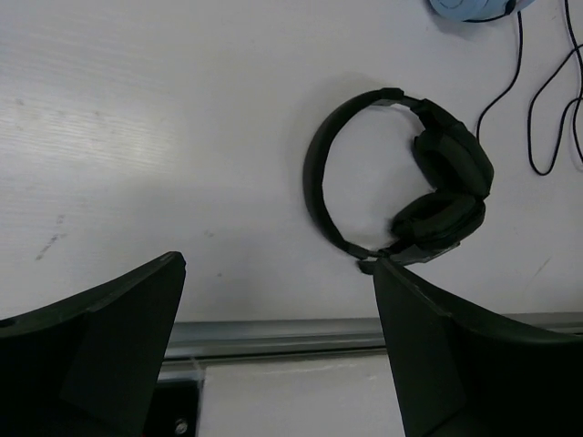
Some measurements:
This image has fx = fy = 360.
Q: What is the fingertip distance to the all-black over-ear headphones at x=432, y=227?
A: 24.3 centimeters
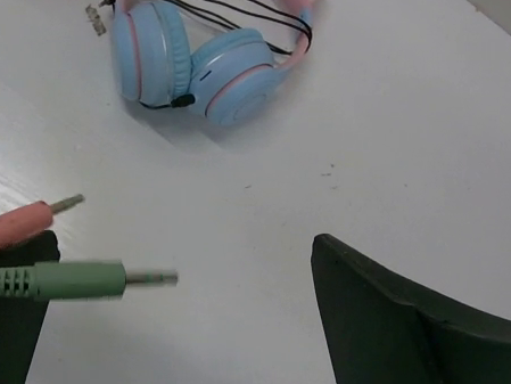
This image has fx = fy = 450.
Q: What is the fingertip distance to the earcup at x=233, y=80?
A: 22.0 centimeters
